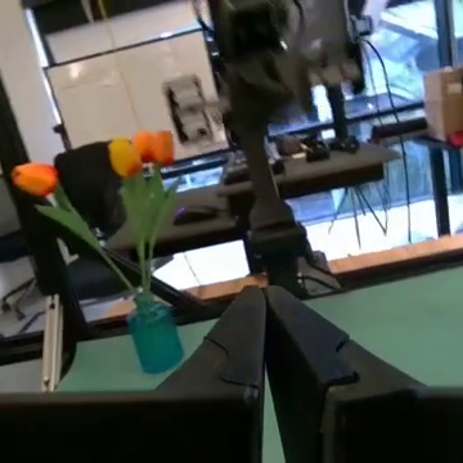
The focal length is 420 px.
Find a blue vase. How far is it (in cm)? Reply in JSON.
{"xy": [152, 326], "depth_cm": 57.0}
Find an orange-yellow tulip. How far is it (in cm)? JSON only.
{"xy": [35, 179], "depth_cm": 44.7}
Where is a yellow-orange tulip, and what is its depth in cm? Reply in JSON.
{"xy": [161, 140], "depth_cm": 51.9}
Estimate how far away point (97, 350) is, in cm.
66.8
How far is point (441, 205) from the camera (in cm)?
268.2
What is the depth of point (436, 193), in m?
2.674
